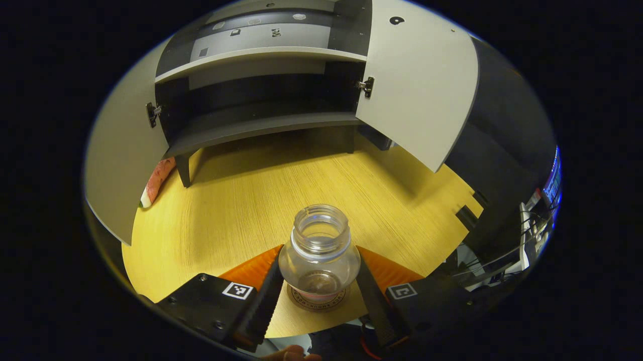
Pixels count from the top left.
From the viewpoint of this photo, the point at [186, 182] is 0.28 m away.
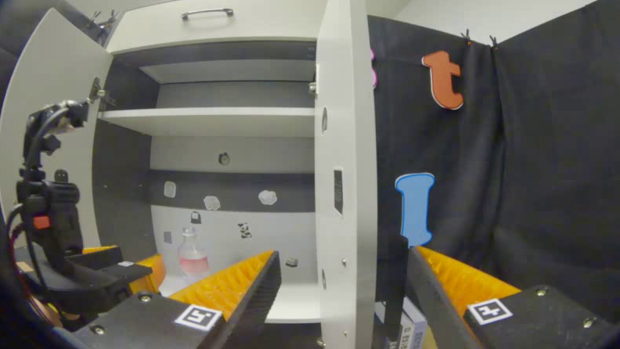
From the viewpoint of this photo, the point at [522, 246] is 0.59 m away.
